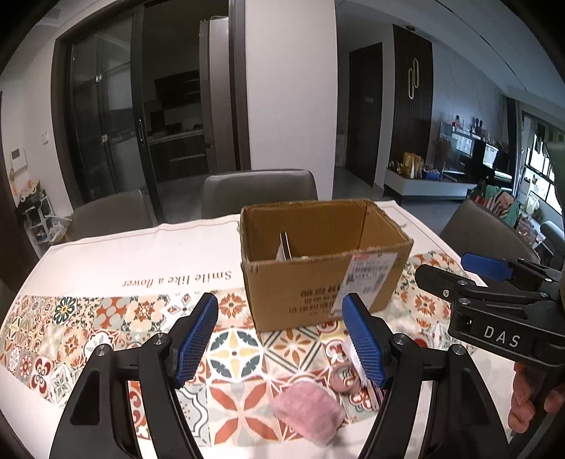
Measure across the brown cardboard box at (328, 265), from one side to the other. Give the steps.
Real size ≈ 19.6 cm
Edges: (322, 201), (333, 318)
Size in the image = sqrt((333 - 322)^2 + (318 - 201)^2) = 118 px
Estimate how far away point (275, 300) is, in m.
0.279
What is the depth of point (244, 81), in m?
1.040
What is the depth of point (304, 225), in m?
0.388
